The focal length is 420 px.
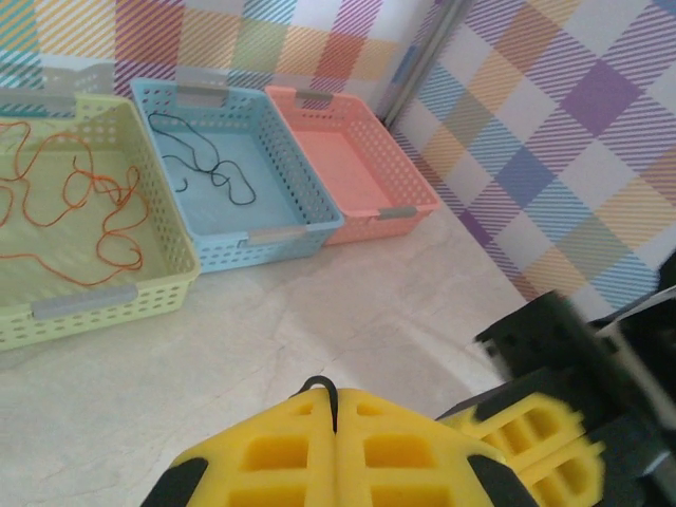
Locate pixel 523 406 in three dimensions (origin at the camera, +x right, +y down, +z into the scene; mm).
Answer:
(70, 56, 152)

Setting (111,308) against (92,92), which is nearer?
(111,308)

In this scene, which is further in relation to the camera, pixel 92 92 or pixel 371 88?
pixel 371 88

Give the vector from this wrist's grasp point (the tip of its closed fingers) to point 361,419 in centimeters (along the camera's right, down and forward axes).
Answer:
(0.5, -0.5, -1.8)

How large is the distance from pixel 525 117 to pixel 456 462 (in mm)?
834

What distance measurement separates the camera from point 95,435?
1.187 ft

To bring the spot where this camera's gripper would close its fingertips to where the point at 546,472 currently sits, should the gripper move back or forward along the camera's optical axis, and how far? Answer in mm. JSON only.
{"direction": "forward", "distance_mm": 49}

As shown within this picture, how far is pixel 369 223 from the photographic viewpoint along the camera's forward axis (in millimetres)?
610

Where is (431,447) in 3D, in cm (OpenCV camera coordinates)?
(1.6, 3.1, 6.7)

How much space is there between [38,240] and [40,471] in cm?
23.9

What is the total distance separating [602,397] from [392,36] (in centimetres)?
81.7

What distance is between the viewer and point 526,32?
2.426ft

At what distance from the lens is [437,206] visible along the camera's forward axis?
2.193 ft

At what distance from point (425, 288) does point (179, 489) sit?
0.623 m

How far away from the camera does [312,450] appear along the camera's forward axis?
0.067 m

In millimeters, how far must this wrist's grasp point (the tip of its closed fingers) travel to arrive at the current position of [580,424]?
112

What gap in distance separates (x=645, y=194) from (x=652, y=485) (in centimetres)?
64.2

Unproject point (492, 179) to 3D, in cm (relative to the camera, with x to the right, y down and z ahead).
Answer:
(32.6, -15.4, 83.9)

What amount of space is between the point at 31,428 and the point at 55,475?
46mm

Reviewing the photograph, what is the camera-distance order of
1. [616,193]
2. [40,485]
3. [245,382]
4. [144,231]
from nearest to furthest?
[40,485] < [245,382] < [144,231] < [616,193]

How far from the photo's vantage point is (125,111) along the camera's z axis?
0.530 meters

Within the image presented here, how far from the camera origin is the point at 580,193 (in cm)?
71.8

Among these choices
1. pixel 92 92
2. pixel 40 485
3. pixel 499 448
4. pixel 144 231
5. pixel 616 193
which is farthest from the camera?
pixel 616 193

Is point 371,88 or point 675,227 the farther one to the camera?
point 371,88

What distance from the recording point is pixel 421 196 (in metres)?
0.702

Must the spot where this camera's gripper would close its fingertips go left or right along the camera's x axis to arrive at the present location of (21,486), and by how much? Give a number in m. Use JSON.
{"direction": "left", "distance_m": 0.244}

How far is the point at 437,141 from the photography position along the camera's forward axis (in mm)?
923
